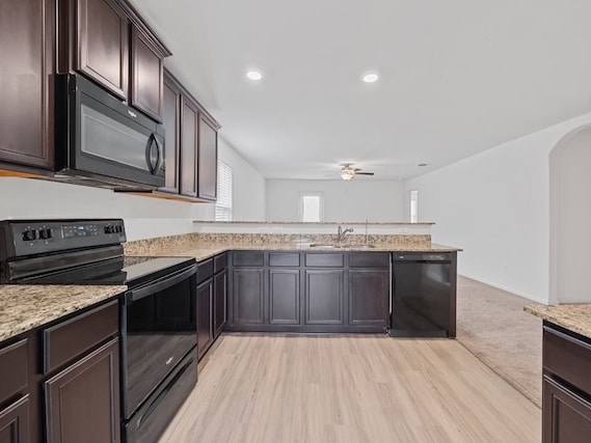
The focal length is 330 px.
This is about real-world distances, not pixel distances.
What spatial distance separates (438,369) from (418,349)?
41cm

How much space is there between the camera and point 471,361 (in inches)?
109

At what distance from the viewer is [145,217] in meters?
2.93

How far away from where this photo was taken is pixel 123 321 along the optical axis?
152 centimetres

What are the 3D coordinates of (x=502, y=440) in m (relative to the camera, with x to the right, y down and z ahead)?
(1.14, 1.21, 1.81)

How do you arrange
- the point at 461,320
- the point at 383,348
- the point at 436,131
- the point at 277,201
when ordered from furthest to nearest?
the point at 277,201 > the point at 436,131 > the point at 461,320 > the point at 383,348

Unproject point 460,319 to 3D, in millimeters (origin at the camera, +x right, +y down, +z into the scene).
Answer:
(1956, 1157, 3902)

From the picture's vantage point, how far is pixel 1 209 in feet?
5.26

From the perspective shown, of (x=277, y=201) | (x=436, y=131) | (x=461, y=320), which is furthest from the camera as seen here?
(x=277, y=201)

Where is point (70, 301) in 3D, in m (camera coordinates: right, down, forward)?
(-0.82, 0.29, 1.22)

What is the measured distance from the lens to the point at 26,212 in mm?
1736

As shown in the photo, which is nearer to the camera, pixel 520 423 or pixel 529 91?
pixel 520 423

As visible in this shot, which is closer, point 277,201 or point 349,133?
point 349,133

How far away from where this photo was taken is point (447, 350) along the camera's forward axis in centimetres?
302

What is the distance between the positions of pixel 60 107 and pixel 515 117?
4507 mm

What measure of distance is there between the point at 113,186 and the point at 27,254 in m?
0.66

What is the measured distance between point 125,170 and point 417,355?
271 cm

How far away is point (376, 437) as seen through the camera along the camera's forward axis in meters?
1.85

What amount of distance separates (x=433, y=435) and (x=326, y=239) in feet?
7.67

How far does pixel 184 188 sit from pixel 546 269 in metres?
4.71

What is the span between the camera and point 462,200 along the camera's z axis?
6868 mm

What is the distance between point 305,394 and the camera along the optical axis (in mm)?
2278

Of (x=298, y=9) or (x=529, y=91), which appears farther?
(x=529, y=91)
